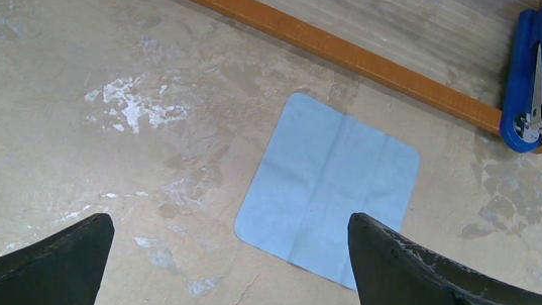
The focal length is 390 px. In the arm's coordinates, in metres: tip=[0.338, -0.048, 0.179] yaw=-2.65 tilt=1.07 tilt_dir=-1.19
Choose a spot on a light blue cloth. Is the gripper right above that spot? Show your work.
Light blue cloth: pixel (329, 189)
Where the gripper would land: (195, 233)
Gap right in the picture ≈ 0.111 m
Gap up in the picture ≈ 0.037 m
Picture right, in the arm's axes = (cos(yaw), sin(yaw)) = (cos(-2.65), sin(-2.65)) = (-0.882, -0.472)
Picture up, in the arm's axes = (-sin(yaw), cos(yaw)) = (0.472, -0.882)
Move = gap right * picture right + gap up * picture up = 0.111 * (-0.882, -0.472) + 0.037 * (0.472, -0.882) = (-0.080, -0.085) m
New position = tip + move = (0.338, -0.048) + (-0.080, -0.085) = (0.258, -0.133) m
Length of the move = sqrt((-0.080)^2 + (-0.085)^2) = 0.117 m
Lined up (within 0.02 m)? 0.117 >= 0.02, so no
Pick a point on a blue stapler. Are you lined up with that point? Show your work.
Blue stapler: pixel (538, 72)
Where the gripper would land: (195, 233)
Gap right in the picture ≈ 0.300 m
Gap up in the picture ≈ 0.142 m
Picture right, in the arm's axes = (cos(yaw), sin(yaw)) = (cos(-2.65), sin(-2.65)) = (-0.882, -0.472)
Picture up, in the arm's axes = (-sin(yaw), cos(yaw)) = (0.472, -0.882)
Move = gap right * picture right + gap up * picture up = 0.300 * (-0.882, -0.472) + 0.142 * (0.472, -0.882) = (-0.198, -0.267) m
New position = tip + move = (0.338, -0.048) + (-0.198, -0.267) = (0.140, -0.315) m
Length of the move = sqrt((-0.198)^2 + (-0.267)^2) = 0.332 m
Lined up (within 0.02 m)? 0.332 >= 0.02, so no
